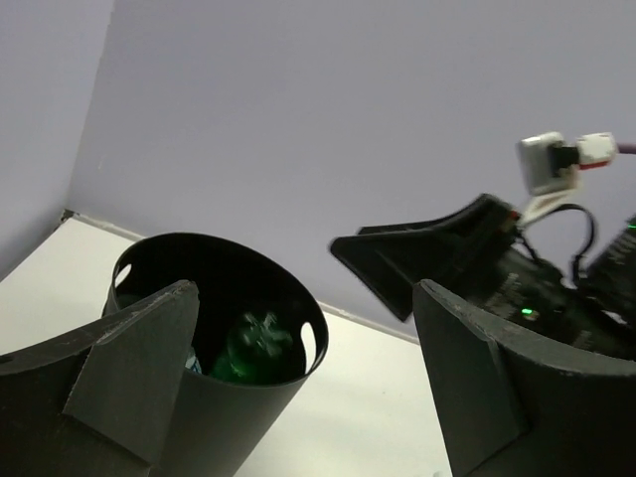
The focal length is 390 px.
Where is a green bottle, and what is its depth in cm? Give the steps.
Location: (254, 353)
Endpoints: (227, 338), (285, 364)
Apparent span = √((285 - 227)² + (364 - 338)²) = 64 px
Real span ≈ 6.4 cm
Depth = focal length × real span / apparent span = 390 × 6.4 / 64 = 39.0 cm
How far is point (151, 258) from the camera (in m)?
0.375
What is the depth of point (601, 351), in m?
0.243
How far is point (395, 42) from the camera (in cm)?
64.7
